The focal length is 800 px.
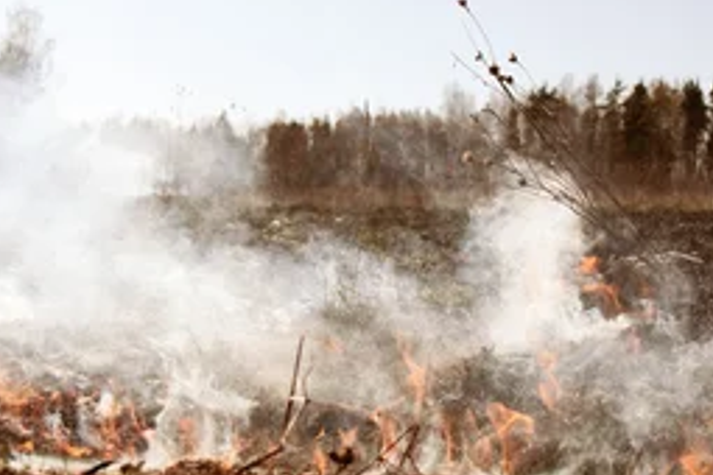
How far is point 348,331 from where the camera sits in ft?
31.9

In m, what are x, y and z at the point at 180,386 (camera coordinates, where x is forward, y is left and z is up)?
(7.97, 1.60, -1.37)

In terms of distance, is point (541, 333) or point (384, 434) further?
point (541, 333)

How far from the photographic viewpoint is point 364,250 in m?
15.0

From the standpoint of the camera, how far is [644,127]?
2707cm

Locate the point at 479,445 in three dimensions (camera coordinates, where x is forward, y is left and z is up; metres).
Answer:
(6.46, -1.00, -1.64)

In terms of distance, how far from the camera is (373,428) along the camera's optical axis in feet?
22.9

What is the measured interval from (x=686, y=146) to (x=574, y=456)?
2421 centimetres

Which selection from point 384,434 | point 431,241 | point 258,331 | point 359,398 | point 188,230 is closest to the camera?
point 384,434

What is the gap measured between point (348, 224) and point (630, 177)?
266 inches

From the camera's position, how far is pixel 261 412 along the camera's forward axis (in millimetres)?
7522

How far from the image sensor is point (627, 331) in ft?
24.6

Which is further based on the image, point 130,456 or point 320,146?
point 320,146

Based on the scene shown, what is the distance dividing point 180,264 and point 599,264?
6.95 m

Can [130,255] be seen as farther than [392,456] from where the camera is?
Yes

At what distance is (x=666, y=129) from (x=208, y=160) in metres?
17.0

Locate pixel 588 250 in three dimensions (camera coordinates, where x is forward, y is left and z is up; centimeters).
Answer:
(1092, -327, -18)

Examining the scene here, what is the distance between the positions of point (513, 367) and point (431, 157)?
22.9 meters

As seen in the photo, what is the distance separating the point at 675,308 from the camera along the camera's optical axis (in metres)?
9.87

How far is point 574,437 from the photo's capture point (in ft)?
20.0

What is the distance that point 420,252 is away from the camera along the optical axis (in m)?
14.6

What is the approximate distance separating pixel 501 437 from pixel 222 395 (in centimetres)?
276

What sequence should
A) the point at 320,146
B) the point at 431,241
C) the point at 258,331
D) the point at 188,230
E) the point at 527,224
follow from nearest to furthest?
the point at 258,331, the point at 527,224, the point at 431,241, the point at 188,230, the point at 320,146
